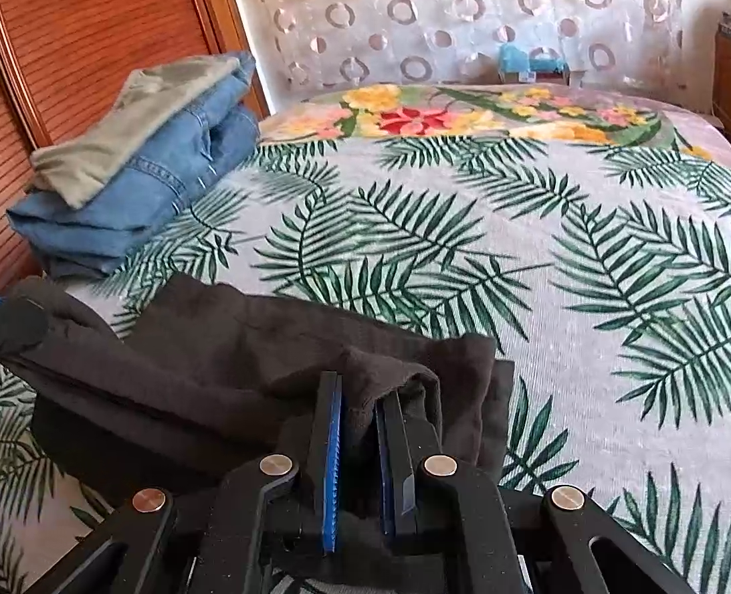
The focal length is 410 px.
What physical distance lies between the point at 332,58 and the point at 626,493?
7.475 ft

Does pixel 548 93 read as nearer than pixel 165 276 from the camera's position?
No

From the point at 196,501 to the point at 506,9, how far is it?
2087 millimetres

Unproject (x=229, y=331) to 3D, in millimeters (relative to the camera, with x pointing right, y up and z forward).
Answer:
(-76, -20, 229)

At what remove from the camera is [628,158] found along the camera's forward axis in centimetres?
30.3

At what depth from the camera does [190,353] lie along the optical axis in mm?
218

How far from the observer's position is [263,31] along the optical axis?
6.381 feet

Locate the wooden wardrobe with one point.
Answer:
(25, 26)

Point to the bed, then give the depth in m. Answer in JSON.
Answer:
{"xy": [661, 253], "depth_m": 0.217}

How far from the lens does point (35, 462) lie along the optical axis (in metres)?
0.193

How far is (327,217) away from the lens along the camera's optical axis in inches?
12.53

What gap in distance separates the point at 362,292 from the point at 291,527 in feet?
0.619

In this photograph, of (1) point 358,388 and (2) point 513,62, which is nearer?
(1) point 358,388

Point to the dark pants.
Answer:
[253,360]

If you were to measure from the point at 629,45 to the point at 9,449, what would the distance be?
222.3 cm

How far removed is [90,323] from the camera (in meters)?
0.164

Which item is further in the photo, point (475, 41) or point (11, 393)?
point (475, 41)

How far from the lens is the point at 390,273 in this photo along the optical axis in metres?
0.255

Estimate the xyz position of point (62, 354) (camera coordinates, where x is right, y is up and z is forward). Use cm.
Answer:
(-12.6, -2.5, 14.2)

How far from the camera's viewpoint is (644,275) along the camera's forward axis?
0.208 meters
